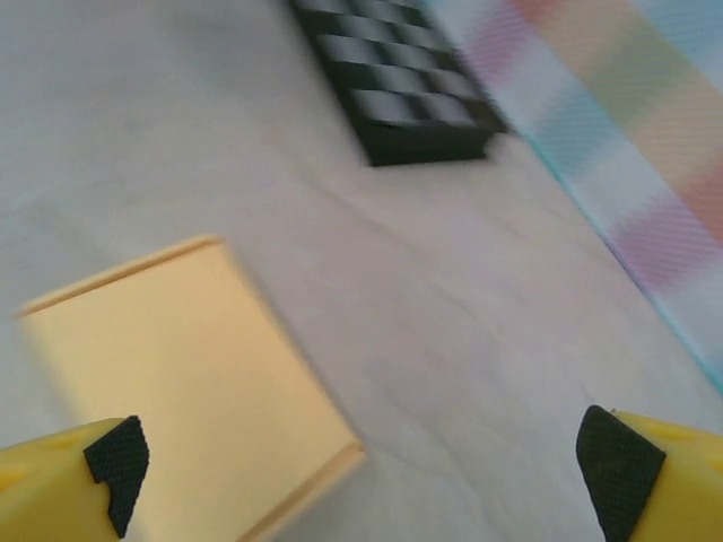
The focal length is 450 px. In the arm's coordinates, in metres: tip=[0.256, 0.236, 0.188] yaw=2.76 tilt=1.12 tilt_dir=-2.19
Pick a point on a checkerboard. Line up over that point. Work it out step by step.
Checkerboard: pixel (415, 110)
Spot straight below the gripper: (223, 514)
Gap right in the picture ≈ 0.124 m
Gap up in the picture ≈ 0.354 m
Picture right, in the arm's axes = (cos(yaw), sin(yaw)) = (cos(2.76), sin(2.76)) = (-0.928, 0.372)
Picture up, in the arm's axes = (-sin(yaw), cos(yaw)) = (-0.372, -0.928)
Move = gap right · picture right + gap up · picture up = 0.124 · (-0.928, 0.372) + 0.354 · (-0.372, -0.928) = (-0.247, -0.282) m
Target = tip + move = (0.256, 0.236) + (-0.247, -0.282) = (0.009, -0.046) m
Length of the move = √((-0.247)² + (-0.282)²) = 0.375 m
Lined up to begin with (within 0.02 m)? 0.375 ≥ 0.02, so no
